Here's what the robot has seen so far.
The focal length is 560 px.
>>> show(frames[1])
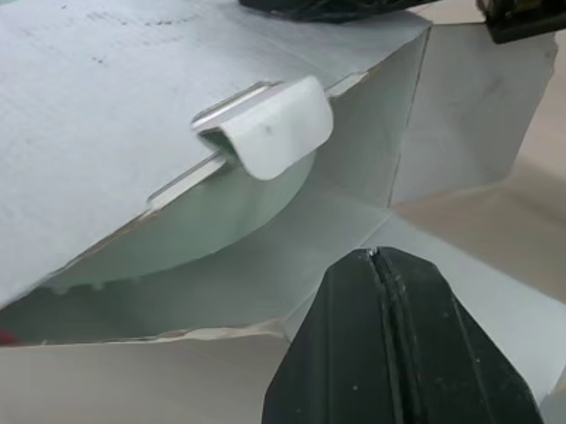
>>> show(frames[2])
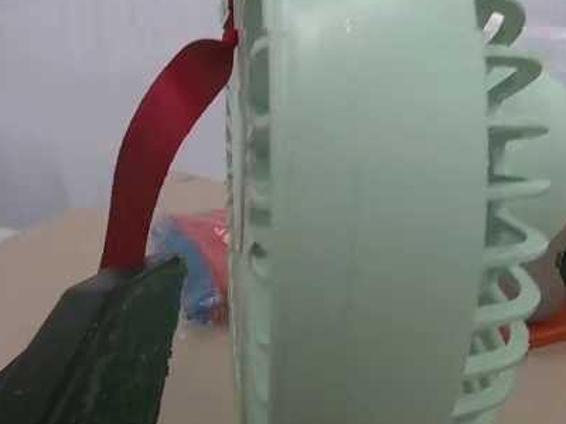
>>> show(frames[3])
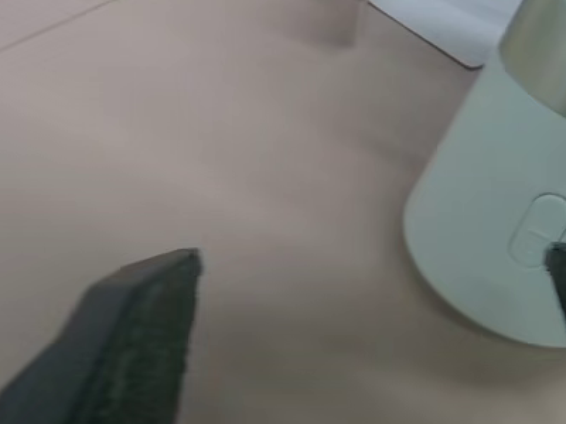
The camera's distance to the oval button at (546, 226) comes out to 0.15 m.
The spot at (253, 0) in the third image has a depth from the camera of 0.32 m.
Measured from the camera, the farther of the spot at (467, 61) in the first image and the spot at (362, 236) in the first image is the spot at (362, 236) in the first image.
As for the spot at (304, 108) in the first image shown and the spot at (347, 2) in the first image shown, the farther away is the spot at (347, 2) in the first image shown.
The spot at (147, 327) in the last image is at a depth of 0.08 m.
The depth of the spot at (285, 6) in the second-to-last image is 0.06 m.
